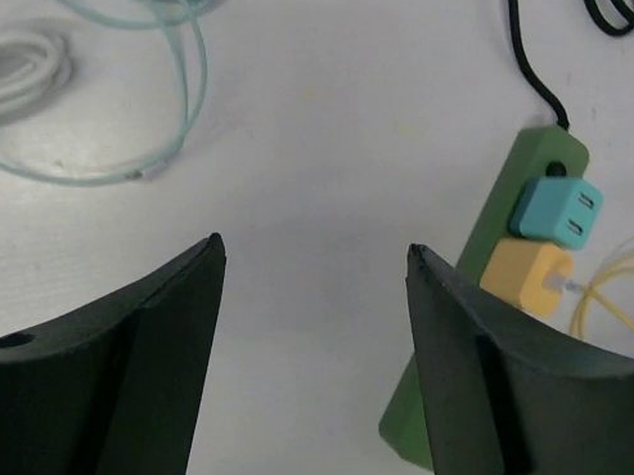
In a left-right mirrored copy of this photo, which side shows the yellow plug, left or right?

left

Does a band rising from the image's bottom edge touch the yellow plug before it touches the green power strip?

yes

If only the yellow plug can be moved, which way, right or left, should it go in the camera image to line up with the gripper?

left

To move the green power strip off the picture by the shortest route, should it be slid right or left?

right

